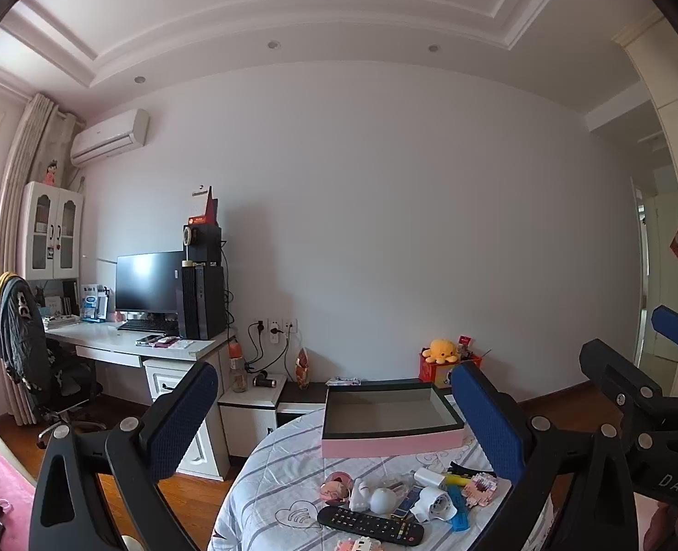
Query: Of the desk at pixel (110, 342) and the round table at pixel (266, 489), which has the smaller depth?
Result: round table
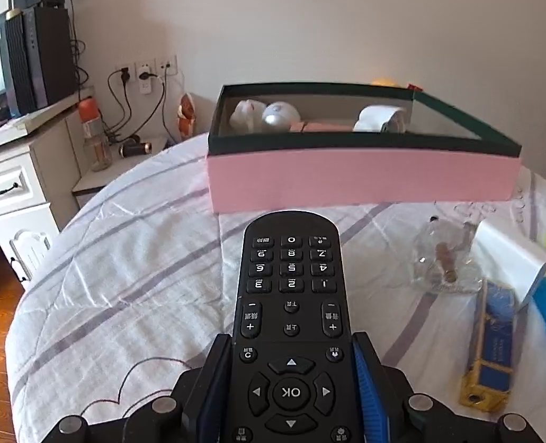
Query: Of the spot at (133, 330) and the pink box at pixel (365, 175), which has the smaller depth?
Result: spot at (133, 330)
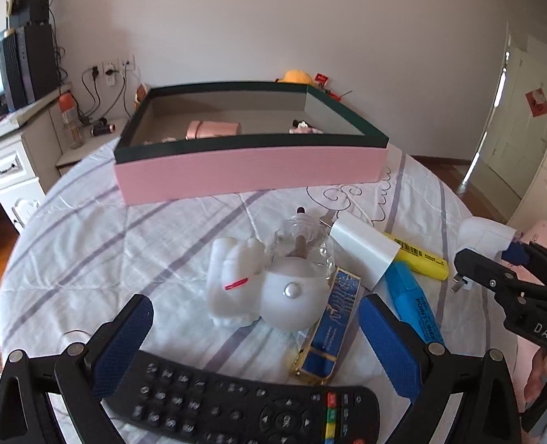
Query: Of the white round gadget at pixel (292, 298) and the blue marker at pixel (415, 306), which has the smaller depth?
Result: white round gadget
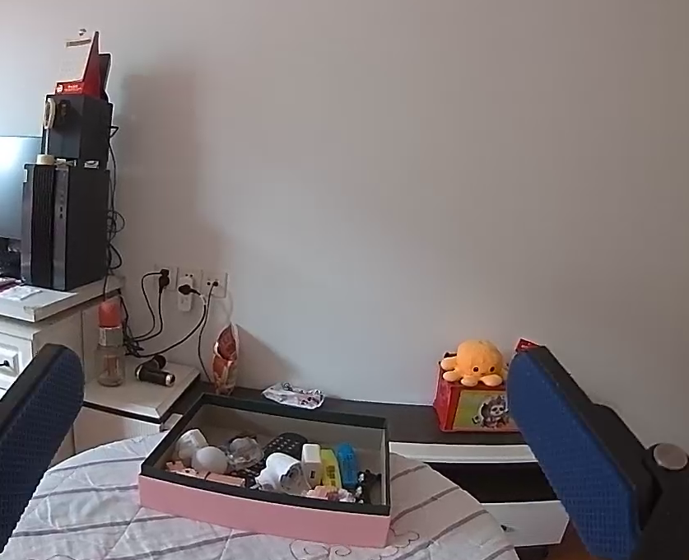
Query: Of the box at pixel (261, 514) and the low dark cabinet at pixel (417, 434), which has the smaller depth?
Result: box
